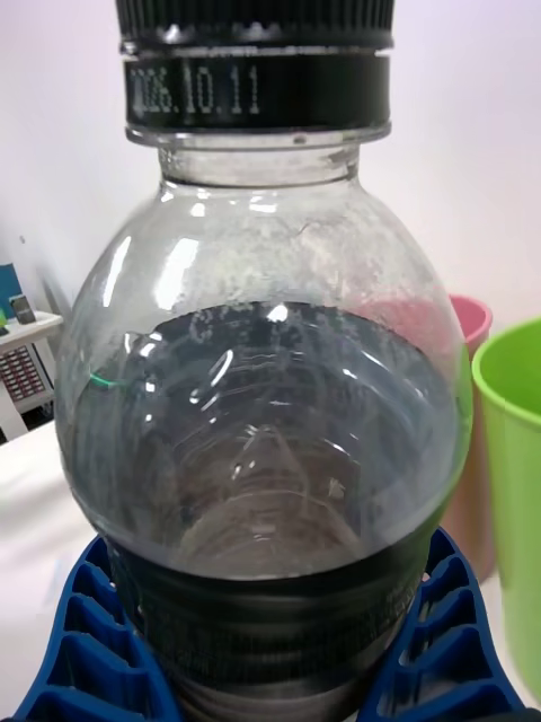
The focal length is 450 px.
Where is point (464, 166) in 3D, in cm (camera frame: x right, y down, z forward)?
(21.4, -21.3, 47.1)

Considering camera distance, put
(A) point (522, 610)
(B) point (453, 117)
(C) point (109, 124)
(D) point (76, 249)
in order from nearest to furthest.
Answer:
(A) point (522, 610), (B) point (453, 117), (C) point (109, 124), (D) point (76, 249)

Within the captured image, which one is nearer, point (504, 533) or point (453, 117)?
point (504, 533)

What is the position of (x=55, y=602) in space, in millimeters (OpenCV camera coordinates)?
(-223, 253, 464)

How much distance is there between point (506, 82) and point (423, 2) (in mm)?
122

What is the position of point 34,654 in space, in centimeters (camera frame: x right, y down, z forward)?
(-21.7, 27.3, 41.1)

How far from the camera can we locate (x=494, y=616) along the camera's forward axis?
1.098 ft

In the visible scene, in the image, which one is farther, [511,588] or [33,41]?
[33,41]

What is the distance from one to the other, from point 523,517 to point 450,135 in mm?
409

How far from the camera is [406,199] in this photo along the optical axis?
536 mm

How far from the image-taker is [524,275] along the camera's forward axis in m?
0.471

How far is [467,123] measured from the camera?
45.1cm

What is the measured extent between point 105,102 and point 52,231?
824 millimetres

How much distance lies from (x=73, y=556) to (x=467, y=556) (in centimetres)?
43.6

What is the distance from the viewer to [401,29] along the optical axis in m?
0.460

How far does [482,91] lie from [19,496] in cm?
81.3

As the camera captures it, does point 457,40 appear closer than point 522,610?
No

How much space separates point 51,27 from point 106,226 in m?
0.462

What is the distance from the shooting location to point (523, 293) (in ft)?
1.579

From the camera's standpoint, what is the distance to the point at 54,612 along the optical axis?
0.453 m

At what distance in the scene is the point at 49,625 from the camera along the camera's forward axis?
0.440m

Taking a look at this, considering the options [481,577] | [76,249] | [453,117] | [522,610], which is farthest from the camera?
[76,249]

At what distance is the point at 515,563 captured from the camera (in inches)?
9.84
